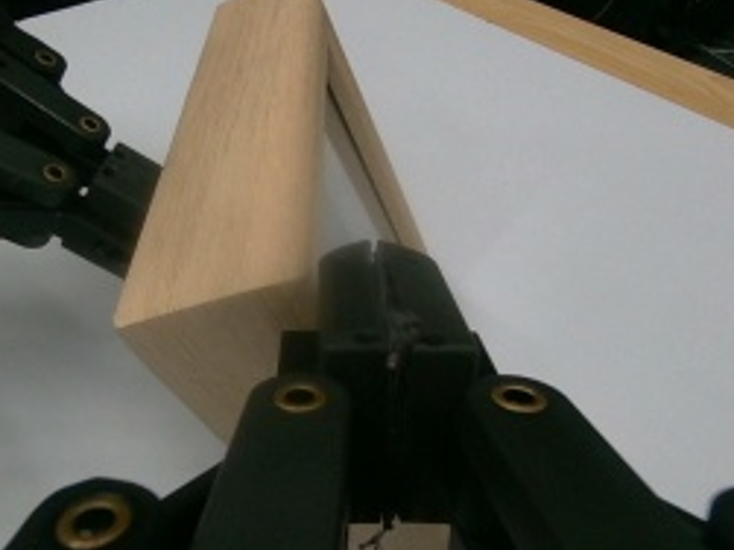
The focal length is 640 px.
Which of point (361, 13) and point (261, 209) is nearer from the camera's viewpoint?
point (261, 209)

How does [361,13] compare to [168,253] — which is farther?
[361,13]

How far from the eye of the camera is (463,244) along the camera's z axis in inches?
10.91

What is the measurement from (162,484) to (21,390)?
0.07 m

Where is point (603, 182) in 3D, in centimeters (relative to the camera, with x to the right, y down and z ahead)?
(11.2, -4.4, 31.4)

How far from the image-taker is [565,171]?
31.9cm

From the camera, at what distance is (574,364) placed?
236 millimetres

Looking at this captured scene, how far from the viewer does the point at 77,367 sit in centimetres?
21.9

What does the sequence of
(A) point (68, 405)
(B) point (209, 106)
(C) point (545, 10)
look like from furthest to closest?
(C) point (545, 10)
(A) point (68, 405)
(B) point (209, 106)

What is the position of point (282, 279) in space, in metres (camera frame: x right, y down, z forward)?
(-0.011, 0.001, 0.082)

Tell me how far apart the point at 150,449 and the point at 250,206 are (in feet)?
0.45

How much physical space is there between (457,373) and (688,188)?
0.28 metres

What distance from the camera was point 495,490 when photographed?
0.06 m

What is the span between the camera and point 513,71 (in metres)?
0.39

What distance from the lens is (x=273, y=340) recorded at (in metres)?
0.09

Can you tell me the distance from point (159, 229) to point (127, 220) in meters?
0.05

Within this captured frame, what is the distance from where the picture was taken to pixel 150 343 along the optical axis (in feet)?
0.29

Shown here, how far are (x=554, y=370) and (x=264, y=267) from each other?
173 mm

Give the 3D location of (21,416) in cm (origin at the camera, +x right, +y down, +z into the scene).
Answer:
(-11.6, 4.8, 20.4)

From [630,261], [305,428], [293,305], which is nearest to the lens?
[305,428]

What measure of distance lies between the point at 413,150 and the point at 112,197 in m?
0.21

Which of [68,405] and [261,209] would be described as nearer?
[261,209]

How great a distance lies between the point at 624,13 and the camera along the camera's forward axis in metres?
1.41
